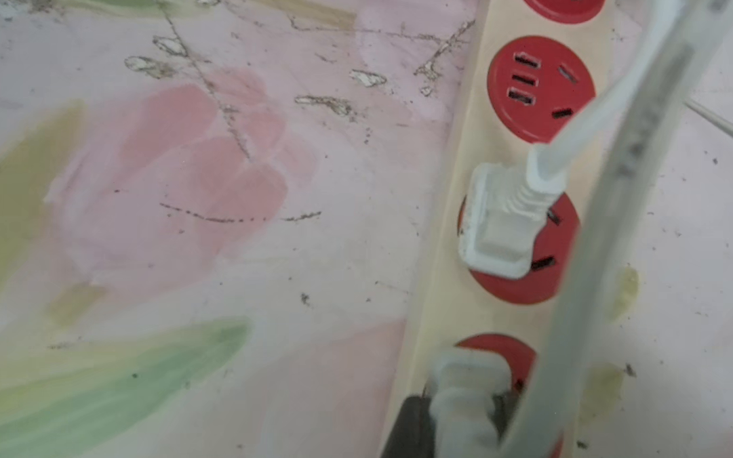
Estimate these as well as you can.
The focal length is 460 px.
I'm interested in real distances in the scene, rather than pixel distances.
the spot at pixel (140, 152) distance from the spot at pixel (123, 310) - 4.6 cm
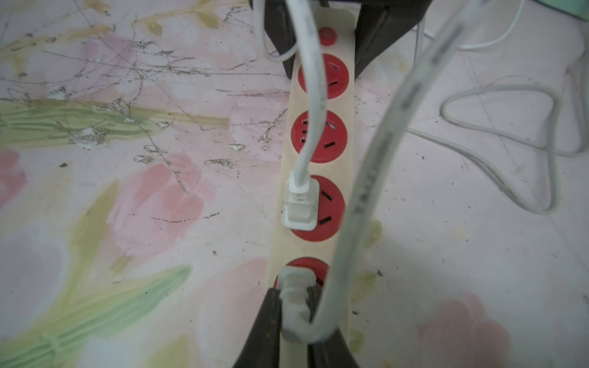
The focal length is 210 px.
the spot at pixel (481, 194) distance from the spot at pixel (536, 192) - 4.5 cm
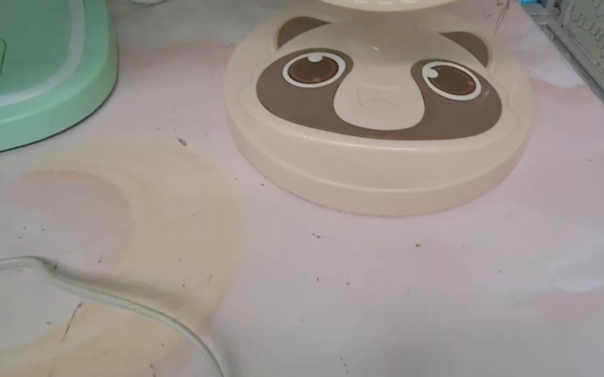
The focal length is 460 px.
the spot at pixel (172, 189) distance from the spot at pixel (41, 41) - 15.7 cm
